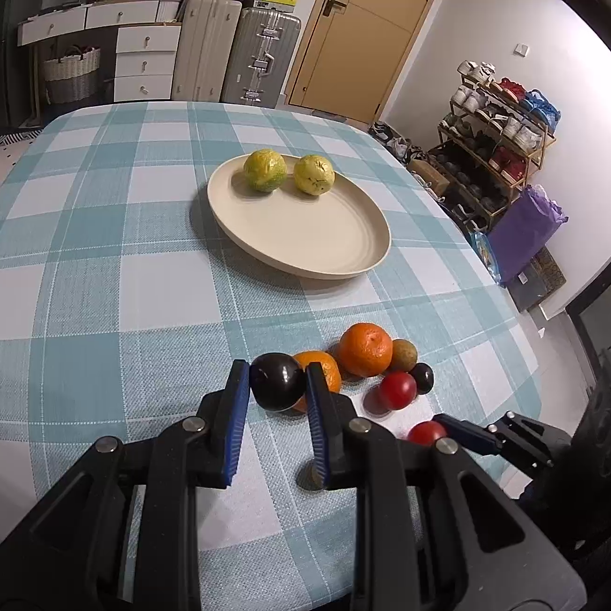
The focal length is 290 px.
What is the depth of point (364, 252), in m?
0.296
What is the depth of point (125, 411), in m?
0.153
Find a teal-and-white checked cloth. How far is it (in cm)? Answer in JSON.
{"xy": [103, 302], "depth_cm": 19.1}
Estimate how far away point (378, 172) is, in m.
0.458
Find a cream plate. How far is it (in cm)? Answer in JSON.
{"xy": [332, 234], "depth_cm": 30.3}
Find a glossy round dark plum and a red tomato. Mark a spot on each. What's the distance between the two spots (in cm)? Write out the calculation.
Glossy round dark plum: pixel (278, 378), depth ≈ 11.8 cm
Red tomato: pixel (398, 389), depth ≈ 18.5 cm
Difference in the image plane ≈ 9.1 cm
Depth difference = 18.5 - 11.8 = 6.7 cm
Distance = sqrt(difference in the image plane^2 + depth difference^2) = sqrt(9.1^2 + 6.7^2) = 11.3 cm
